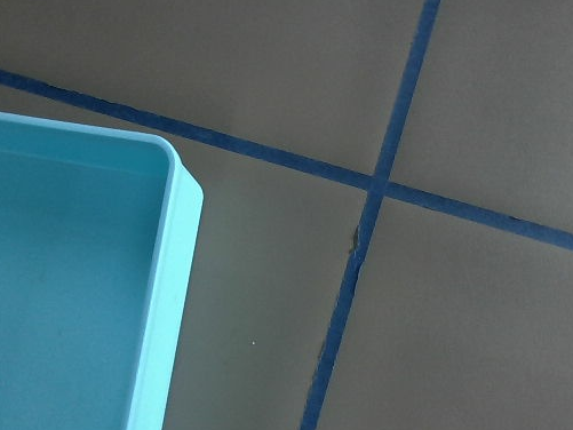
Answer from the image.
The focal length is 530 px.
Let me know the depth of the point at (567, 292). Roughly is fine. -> 34 cm
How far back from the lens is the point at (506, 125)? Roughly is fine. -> 35 cm
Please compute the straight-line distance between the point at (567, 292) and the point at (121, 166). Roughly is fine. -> 30 cm
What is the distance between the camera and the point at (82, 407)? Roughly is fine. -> 35 cm
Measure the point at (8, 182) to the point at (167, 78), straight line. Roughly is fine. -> 13 cm
